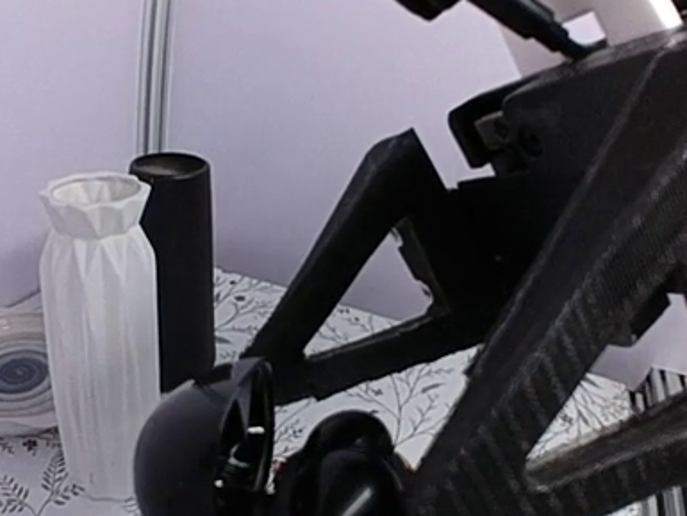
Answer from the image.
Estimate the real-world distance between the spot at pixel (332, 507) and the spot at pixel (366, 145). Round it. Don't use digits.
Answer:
Sixty-nine centimetres
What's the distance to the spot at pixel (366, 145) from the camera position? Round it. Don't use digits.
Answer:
Seventy-three centimetres
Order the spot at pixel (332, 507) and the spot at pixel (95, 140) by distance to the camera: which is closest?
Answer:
The spot at pixel (332, 507)
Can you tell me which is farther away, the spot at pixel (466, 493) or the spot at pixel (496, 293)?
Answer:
The spot at pixel (496, 293)
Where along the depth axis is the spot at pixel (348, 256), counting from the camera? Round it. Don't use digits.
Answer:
Sixteen centimetres
